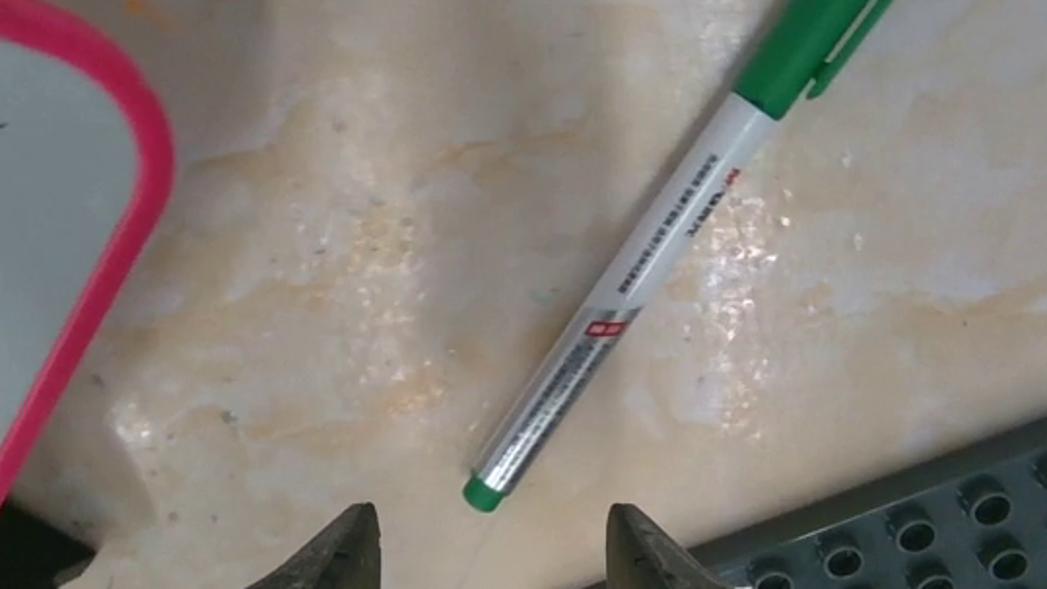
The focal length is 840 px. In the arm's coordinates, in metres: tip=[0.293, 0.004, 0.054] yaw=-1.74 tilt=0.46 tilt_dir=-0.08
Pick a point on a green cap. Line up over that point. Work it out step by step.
Green cap: pixel (781, 63)
Where the gripper would land: (506, 423)
Offset right in the image ≈ 0.048 m
Offset up in the image ≈ 0.074 m
Image right, in the arm's axes = (cos(yaw), sin(yaw)) = (cos(-1.74), sin(-1.74)) = (-0.168, -0.986)
Image up, in the arm's axes = (-sin(yaw), cos(yaw)) = (0.986, -0.168)
Move = offset right × image right + offset up × image up = 0.048 × (-0.168, -0.986) + 0.074 × (0.986, -0.168) = (0.065, -0.060) m
New position = tip + move = (0.293, 0.004) + (0.065, -0.060) = (0.358, -0.056) m
Length of the move = √(0.065² + (-0.060)²) = 0.088 m
Lined up already (within 0.02 m)? 0.088 ≥ 0.02, so no
